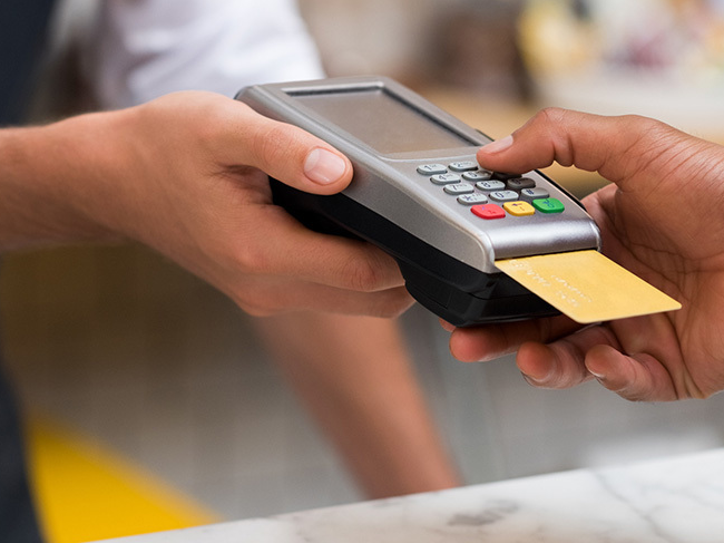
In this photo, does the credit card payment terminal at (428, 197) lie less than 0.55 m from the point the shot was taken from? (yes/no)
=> No
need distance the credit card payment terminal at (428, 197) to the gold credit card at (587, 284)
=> Approximately 0.085 m
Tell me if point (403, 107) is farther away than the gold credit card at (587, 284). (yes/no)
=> Yes
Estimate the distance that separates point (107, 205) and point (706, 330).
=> Approximately 0.325 m
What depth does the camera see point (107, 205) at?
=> Approximately 0.870 m
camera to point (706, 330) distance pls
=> Approximately 0.796 m
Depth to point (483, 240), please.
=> Approximately 0.694 m
